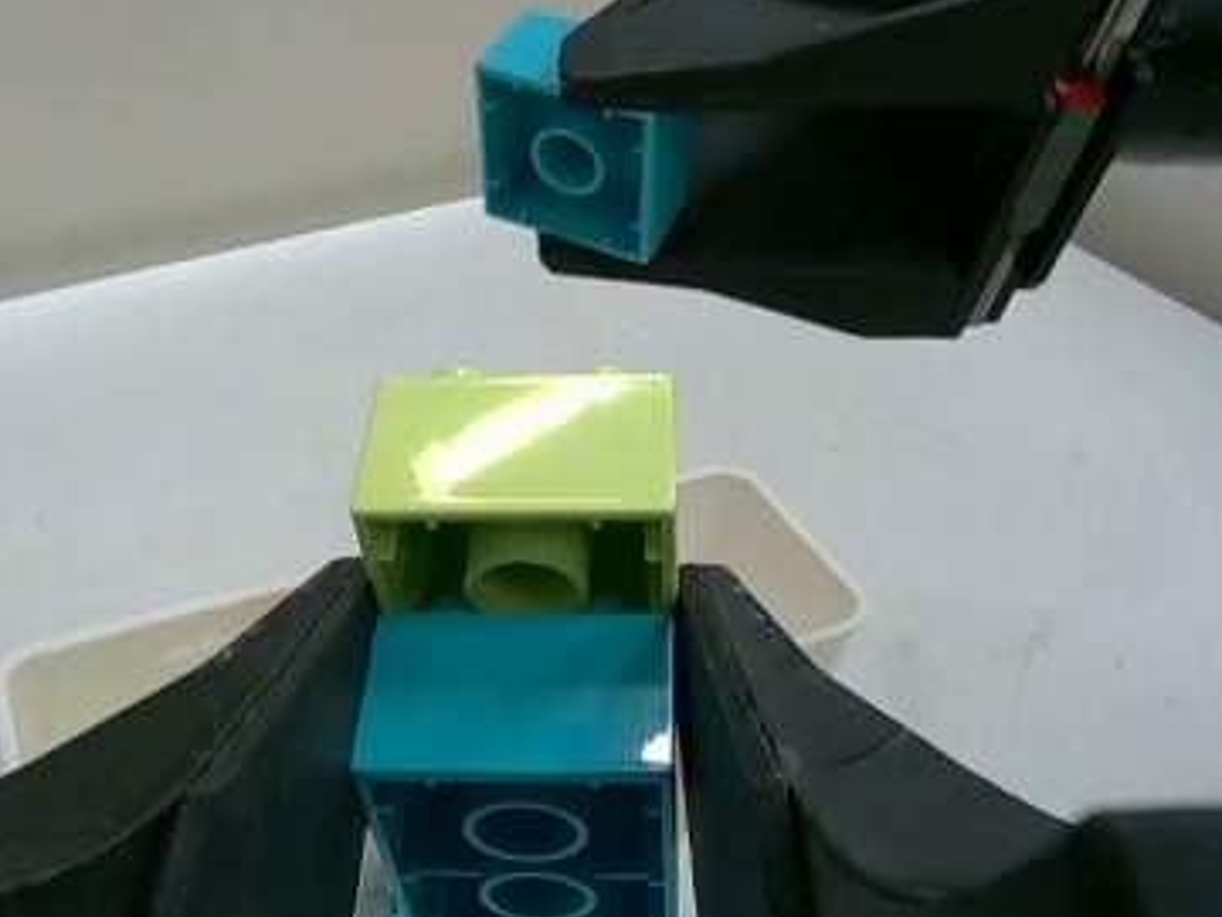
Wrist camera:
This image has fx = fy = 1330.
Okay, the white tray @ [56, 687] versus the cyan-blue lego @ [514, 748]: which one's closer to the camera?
The nearer one is the cyan-blue lego.
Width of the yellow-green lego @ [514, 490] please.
About 3.1 centimetres.
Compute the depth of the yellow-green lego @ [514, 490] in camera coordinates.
Approximately 12.8 centimetres.
